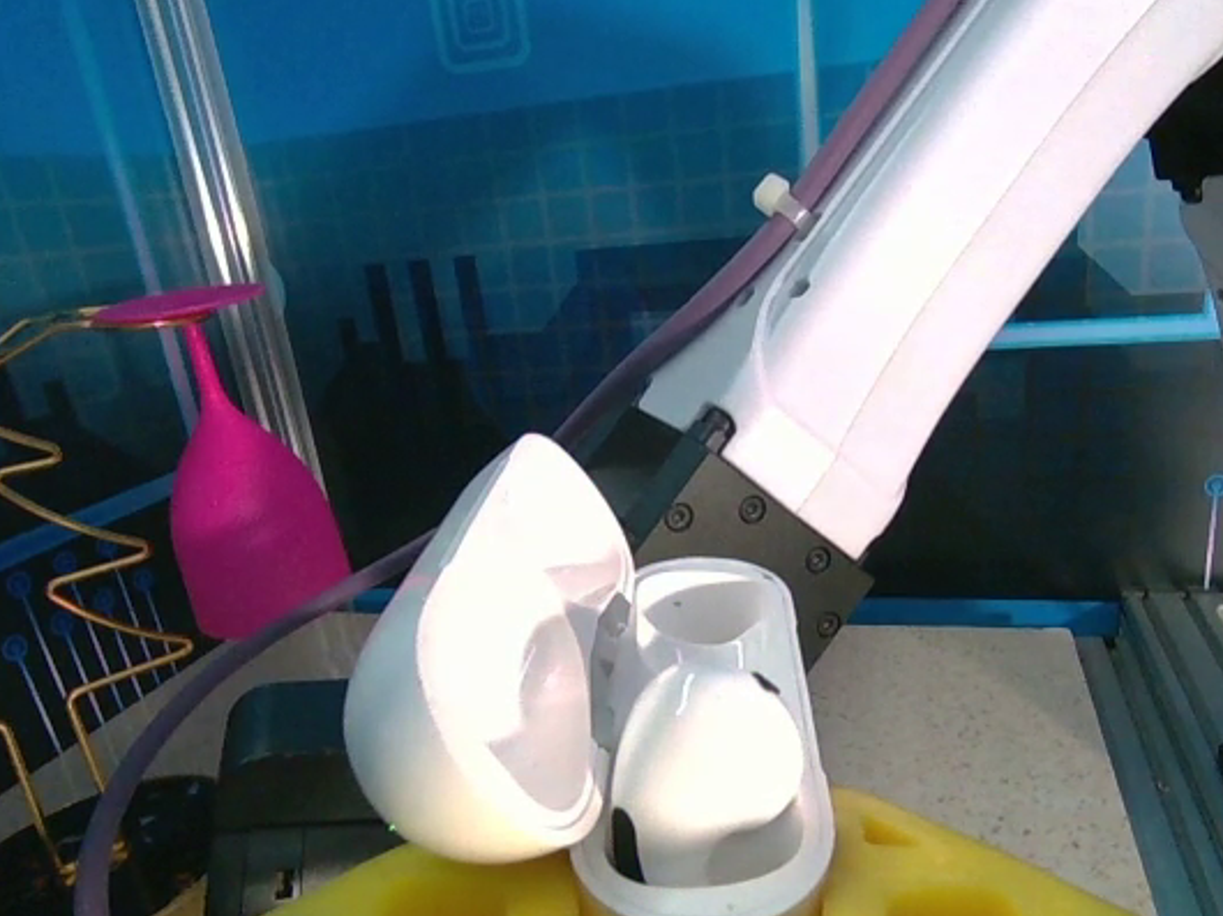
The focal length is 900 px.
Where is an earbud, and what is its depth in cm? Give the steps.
Location: (707, 769)
Edge pixels: (689, 884), (725, 670)
Span in the image = √((725 - 689)² + (884 - 670)²) = 217 px
Actual span ≈ 1.6 cm
Depth = focal length · actual span / span in the image = 900 · 1.6 / 217 = 6.6 cm
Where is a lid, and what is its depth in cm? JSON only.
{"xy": [471, 748], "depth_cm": 6.0}
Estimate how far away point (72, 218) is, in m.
0.653
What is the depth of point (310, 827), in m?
0.192
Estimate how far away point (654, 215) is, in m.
0.696
